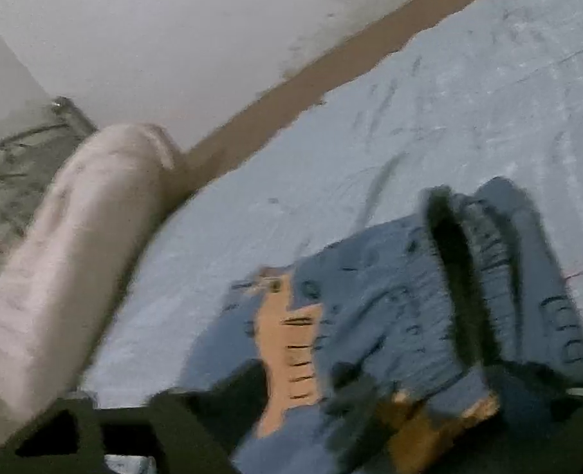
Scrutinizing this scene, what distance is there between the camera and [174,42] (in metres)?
1.598

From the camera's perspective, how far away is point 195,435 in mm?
80

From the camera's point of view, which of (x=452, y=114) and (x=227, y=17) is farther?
(x=227, y=17)

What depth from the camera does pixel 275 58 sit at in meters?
1.547

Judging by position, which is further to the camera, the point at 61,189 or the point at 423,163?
the point at 61,189

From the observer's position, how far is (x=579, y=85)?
27.0cm

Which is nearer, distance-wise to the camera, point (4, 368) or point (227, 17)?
point (4, 368)

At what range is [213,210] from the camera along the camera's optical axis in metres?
0.702

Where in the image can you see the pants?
(408, 313)

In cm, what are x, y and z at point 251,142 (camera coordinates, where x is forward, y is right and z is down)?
(117.2, -10.1, -23.2)

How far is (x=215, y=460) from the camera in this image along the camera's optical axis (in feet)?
0.234

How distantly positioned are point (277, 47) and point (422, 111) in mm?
1221

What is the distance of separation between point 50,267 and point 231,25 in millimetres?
1104

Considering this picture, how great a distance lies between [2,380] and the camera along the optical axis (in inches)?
21.91

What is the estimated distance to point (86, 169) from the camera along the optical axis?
0.997m

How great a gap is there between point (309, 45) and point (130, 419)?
1544mm

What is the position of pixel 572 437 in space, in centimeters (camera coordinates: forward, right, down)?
(6.7, 4.6, 3.4)

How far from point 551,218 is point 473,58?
0.263 m
